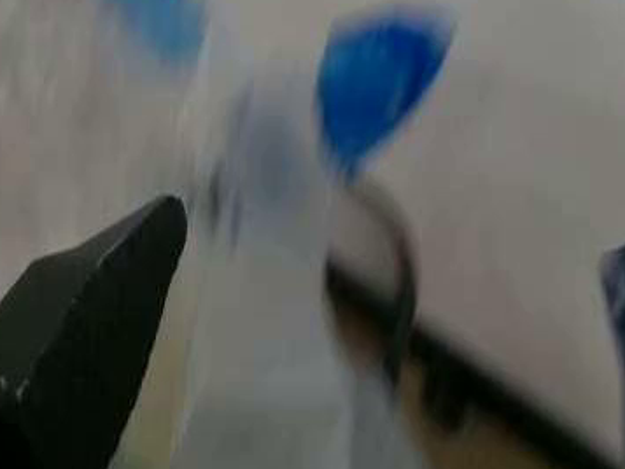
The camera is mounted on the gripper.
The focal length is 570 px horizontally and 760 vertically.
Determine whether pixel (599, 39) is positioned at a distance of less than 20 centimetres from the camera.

no

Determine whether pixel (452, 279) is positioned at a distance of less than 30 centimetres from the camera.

no

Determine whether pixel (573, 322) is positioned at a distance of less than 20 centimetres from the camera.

no

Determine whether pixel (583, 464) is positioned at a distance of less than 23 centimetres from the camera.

no

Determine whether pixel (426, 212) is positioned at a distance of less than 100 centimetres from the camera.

yes

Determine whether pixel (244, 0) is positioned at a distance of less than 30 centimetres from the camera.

no

